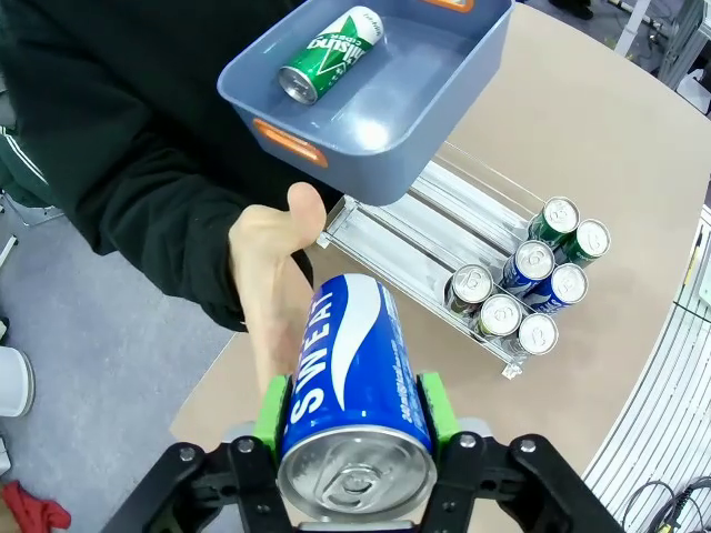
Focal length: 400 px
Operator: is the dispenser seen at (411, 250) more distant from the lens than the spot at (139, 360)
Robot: no
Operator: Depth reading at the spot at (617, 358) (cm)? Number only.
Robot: 54.6
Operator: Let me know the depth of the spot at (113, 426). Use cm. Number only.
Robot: 150.1
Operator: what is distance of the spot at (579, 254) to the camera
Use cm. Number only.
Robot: 47.1
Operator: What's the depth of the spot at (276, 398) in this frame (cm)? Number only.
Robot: 13.0
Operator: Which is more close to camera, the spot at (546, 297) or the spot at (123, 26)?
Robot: spot at (123, 26)
